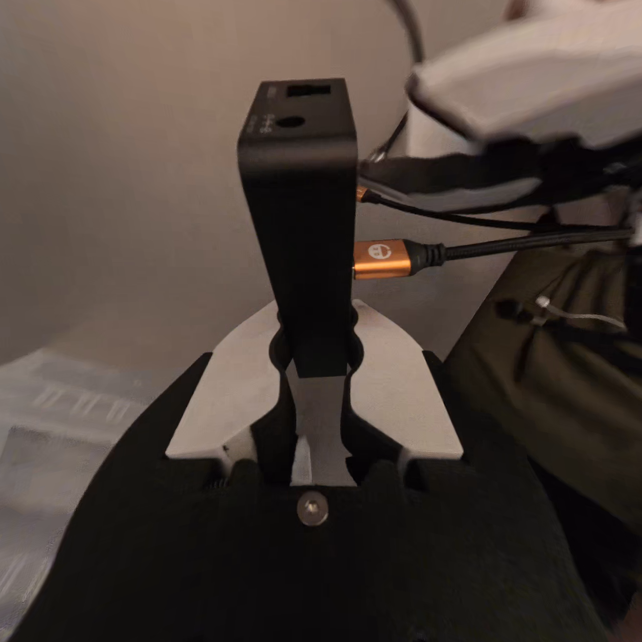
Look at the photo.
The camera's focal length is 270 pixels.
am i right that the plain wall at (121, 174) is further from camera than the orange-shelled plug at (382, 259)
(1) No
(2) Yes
2
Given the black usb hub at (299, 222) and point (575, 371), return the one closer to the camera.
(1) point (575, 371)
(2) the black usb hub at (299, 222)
2
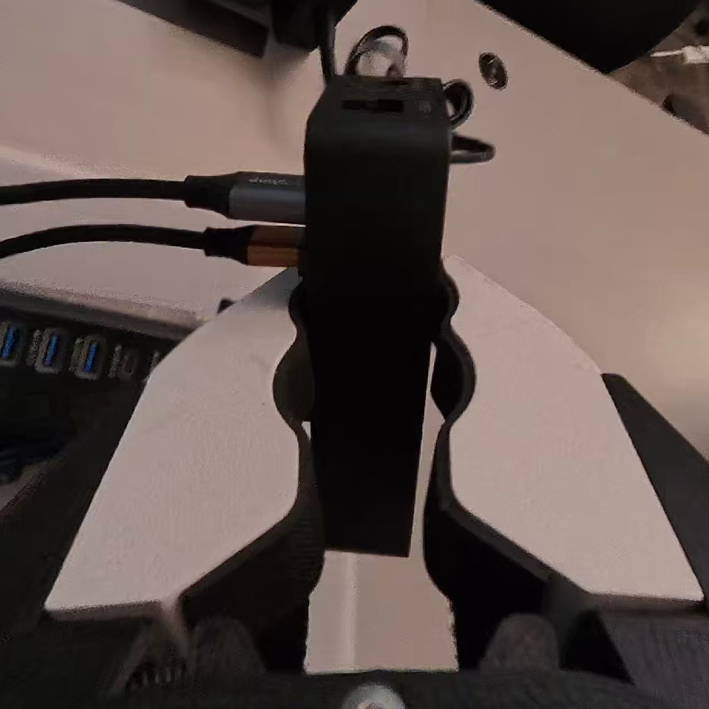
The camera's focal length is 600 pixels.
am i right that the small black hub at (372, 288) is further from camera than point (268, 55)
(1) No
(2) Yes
1
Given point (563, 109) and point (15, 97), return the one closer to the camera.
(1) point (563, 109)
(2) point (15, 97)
2
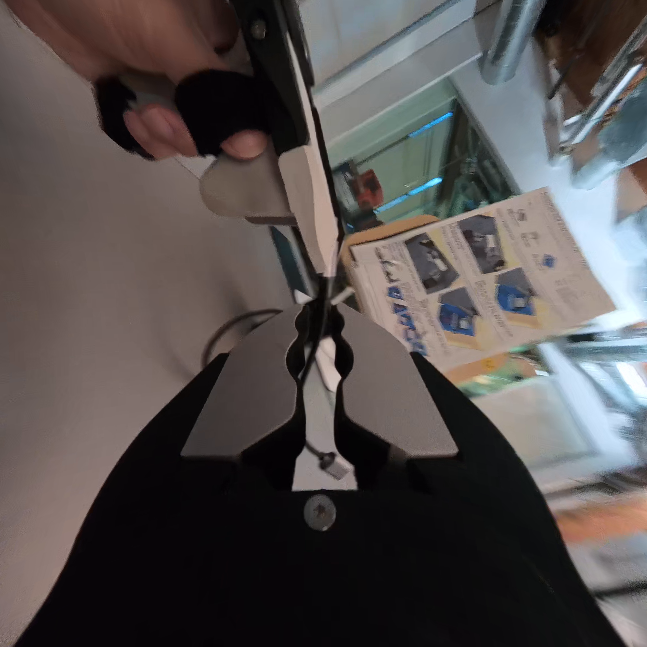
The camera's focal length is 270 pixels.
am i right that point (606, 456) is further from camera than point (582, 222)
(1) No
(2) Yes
2
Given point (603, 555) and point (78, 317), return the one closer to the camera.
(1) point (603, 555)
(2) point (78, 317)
2
